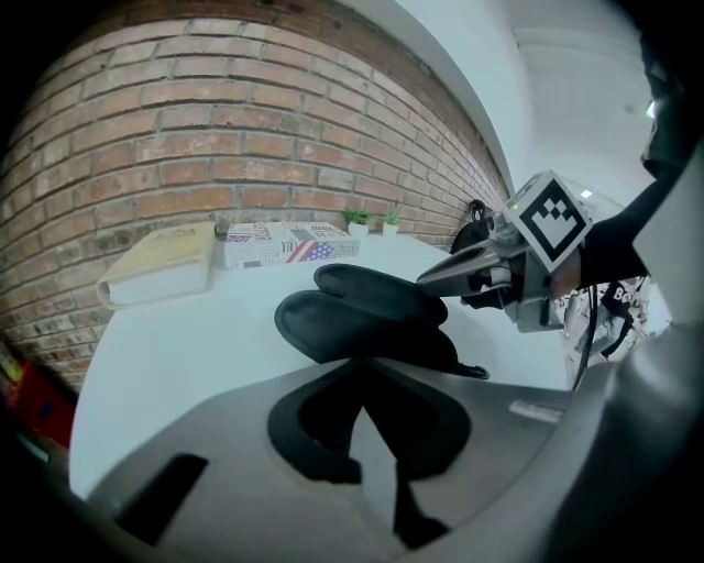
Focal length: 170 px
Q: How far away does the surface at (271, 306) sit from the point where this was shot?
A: 18.3 cm
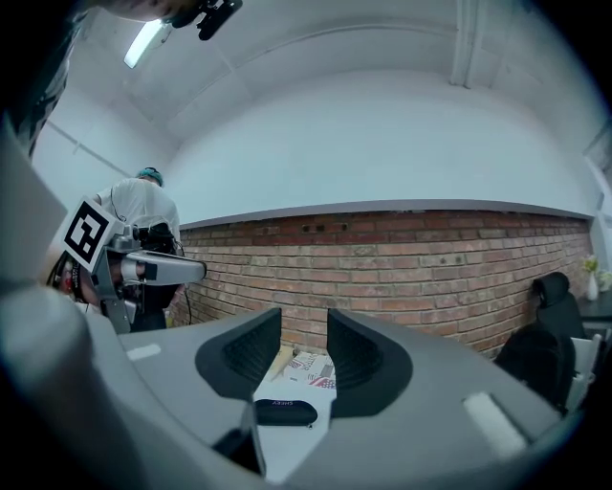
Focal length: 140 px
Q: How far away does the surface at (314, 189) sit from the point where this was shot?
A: 62.6 cm
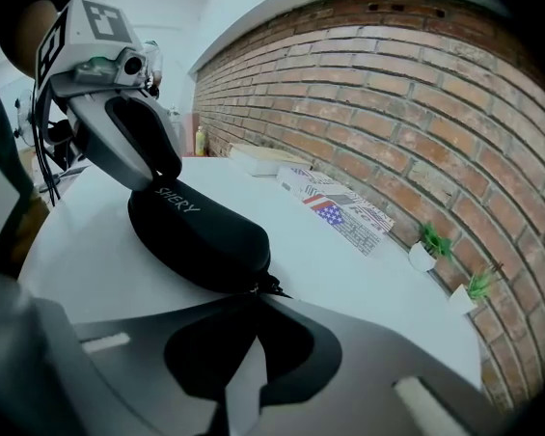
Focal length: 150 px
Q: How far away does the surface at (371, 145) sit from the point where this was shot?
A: 31.1 cm
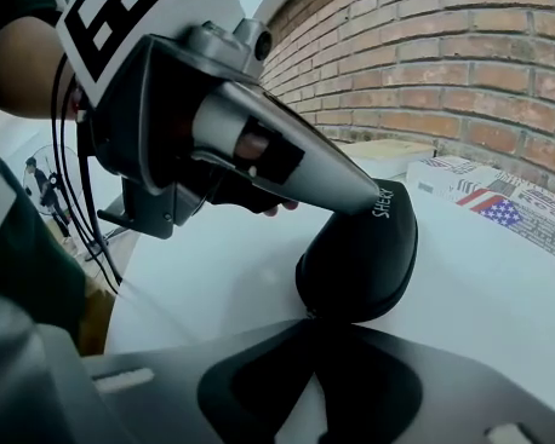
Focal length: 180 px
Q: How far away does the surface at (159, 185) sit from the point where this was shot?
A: 10.0 cm
